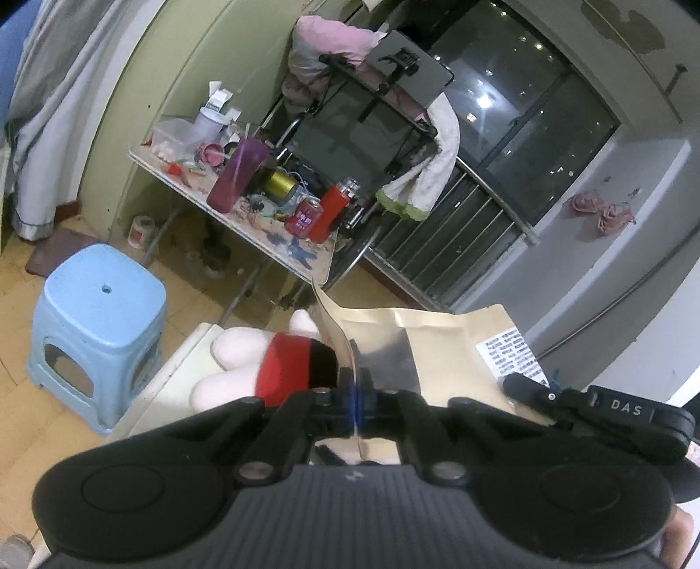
How far from the camera would you say the brown kraft paper pouch at pixel <446, 345> is? Answer: ~23.0 centimetres
Tell me: the plush toy at pixel <288, 358> or the light blue plastic stool at pixel <101, 315>, which is nearer the camera? Answer: The plush toy
Depth reading at the wheelchair at pixel <362, 131>? Answer: ~115.6 centimetres
distance from camera to the spot at pixel <425, 214>? Answer: ~121.0 centimetres
How distant is the wheelchair at pixel <362, 131> from the folding table at pixel <319, 267>? Answer: ~68.6 centimetres
Which is the more faraway one, the spot at pixel <585, 342> or the folding table at pixel <319, 267>? Answer: The spot at pixel <585, 342>
Quick one: depth of the spot at pixel <210, 295>? Answer: ~118.1 centimetres
whats closer to the camera the spot at pixel <522, 274> or the spot at pixel <236, 384> Answer: The spot at pixel <236, 384>
